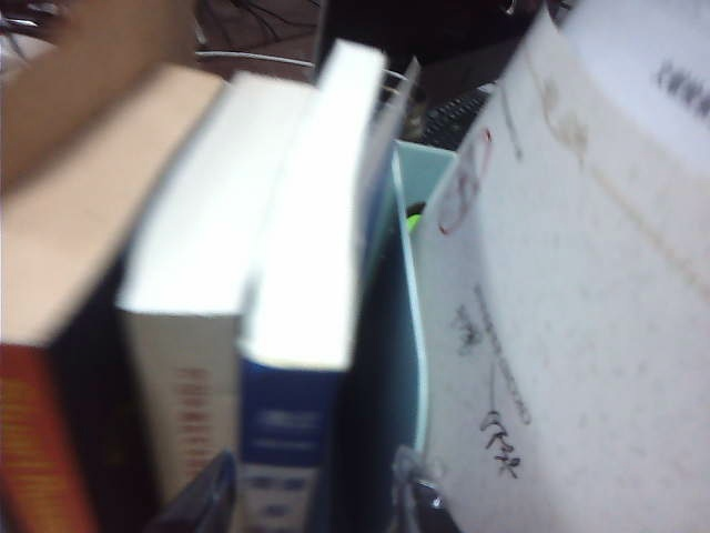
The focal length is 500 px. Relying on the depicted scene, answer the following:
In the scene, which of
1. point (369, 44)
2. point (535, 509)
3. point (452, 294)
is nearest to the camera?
point (535, 509)

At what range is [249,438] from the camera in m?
0.133

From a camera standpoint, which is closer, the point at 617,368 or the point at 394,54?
the point at 617,368

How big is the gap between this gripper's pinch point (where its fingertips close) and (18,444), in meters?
0.063

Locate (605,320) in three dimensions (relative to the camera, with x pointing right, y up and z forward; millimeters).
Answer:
(58, -13, 123)

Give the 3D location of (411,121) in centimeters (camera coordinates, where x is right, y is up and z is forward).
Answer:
(5.2, 16.4, 56.5)

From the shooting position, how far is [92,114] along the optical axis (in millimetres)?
144

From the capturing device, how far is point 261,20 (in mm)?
1012

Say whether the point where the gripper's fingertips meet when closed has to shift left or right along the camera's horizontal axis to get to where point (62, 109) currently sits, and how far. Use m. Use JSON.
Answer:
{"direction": "left", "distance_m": 0.069}

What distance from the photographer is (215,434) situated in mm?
131

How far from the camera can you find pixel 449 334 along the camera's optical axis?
0.181 meters

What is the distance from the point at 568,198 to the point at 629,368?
2.04 inches

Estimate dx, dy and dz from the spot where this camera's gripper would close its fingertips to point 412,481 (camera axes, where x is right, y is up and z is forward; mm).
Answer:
(18, 1, -7)

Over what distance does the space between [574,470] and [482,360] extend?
0.046m

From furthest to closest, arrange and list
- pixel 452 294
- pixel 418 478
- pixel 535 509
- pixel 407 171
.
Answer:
pixel 407 171 > pixel 452 294 > pixel 535 509 > pixel 418 478

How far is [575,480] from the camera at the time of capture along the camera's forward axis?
121 millimetres

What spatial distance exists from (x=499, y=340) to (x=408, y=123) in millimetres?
448

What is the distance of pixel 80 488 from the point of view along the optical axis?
0.115m

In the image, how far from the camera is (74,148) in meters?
0.131

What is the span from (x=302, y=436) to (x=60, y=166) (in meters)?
0.092

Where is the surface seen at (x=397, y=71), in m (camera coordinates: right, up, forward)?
(0.033, 0.194, 0.500)

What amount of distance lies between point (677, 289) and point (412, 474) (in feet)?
0.226

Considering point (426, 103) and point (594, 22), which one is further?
point (426, 103)

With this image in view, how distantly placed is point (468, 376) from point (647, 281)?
67 mm

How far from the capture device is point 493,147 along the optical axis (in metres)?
0.187

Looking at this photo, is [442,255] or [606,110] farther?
[442,255]
